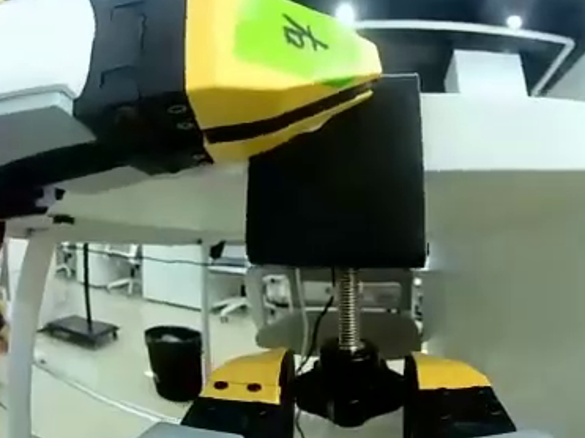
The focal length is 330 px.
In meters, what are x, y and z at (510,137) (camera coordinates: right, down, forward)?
(0.061, -0.023, 0.077)

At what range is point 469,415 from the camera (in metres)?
0.062

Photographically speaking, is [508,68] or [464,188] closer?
[464,188]

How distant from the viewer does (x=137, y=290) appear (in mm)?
3133

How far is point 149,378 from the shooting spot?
1362mm

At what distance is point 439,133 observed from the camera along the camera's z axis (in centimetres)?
8.3

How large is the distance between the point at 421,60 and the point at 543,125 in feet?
12.821

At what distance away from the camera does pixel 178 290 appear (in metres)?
2.856

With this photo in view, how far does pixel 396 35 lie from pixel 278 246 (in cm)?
352.5

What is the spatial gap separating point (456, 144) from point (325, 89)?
0.040 m

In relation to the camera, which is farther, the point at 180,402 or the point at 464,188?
the point at 180,402

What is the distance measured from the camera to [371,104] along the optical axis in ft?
0.277

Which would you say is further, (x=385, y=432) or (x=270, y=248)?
(x=385, y=432)

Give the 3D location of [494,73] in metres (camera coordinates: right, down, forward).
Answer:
(1.946, -1.441, 2.611)

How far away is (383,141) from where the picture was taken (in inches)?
3.28

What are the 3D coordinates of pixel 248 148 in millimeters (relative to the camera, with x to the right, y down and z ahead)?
(-12, -19, 88)

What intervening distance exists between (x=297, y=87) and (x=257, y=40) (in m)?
0.013

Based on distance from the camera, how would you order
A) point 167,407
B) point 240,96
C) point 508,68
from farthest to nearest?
point 508,68 → point 167,407 → point 240,96

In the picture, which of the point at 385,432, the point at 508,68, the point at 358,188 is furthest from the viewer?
the point at 508,68

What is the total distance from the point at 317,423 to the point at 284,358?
1.156 metres

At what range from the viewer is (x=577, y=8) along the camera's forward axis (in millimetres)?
1805

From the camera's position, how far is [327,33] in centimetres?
7.3

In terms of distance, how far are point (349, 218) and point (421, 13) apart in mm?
3419
